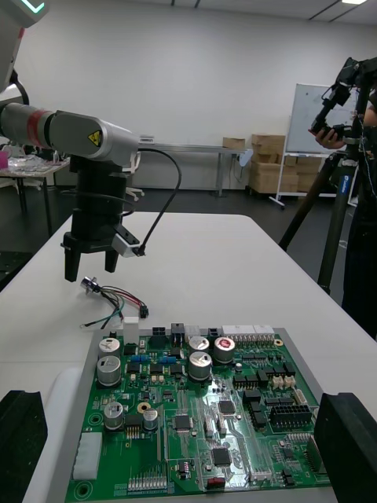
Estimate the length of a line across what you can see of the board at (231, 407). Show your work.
Physical size ~ 17.0 cm
Endpoints: (84, 418), (316, 402)
Apparent size = sqrt((316 - 84)**2 + (418 - 402)**2) = 233 px
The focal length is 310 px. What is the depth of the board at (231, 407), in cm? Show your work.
Depth = focal length * physical size / apparent size = 310 * 17.0 / 233 = 22.6 cm
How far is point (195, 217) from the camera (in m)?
1.271
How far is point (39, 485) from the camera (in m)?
0.202
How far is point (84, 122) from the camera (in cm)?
49.0
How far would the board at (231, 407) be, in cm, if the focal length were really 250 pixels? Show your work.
Depth = focal length * physical size / apparent size = 250 * 17.0 / 233 = 18.2 cm
